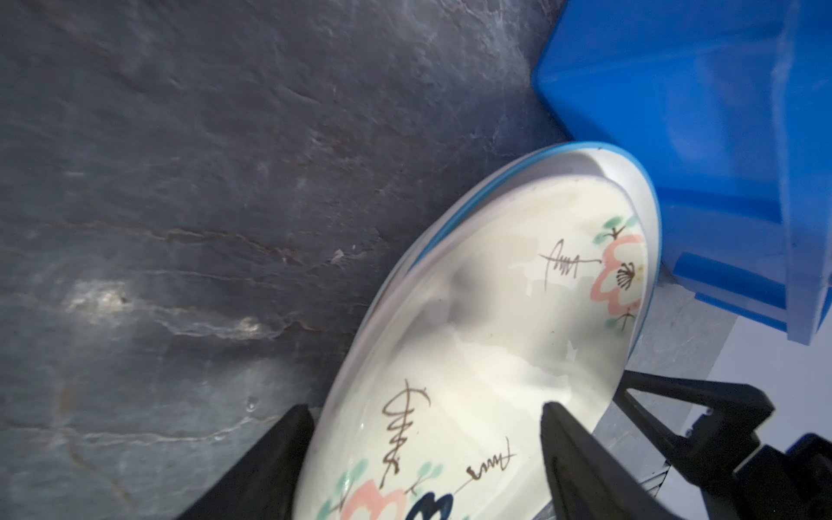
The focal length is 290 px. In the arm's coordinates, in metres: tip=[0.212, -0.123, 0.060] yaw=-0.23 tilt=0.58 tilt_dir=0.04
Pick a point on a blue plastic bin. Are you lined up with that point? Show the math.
Blue plastic bin: pixel (700, 83)
Going straight down, the gripper lands at: (392, 387)
Error right in the picture ≈ 0.090 m
Error up in the picture ≈ 0.098 m
Picture right, in the arm's axes = (cos(yaw), sin(yaw)) = (cos(-0.23), sin(-0.23)) = (0.974, -0.228)
Picture up, in the arm's axes = (-sin(yaw), cos(yaw)) = (0.228, 0.974)
Move = error right × picture right + error up × picture up = 0.090 × (0.974, -0.228) + 0.098 × (0.228, 0.974) = (0.110, 0.075) m
Target = tip + move = (0.212, -0.123) + (0.110, 0.075) = (0.322, -0.048) m
Distance to move = √(0.110² + 0.075²) = 0.133 m
Lined up (within 0.02 m)? 0.133 ≥ 0.02, so no
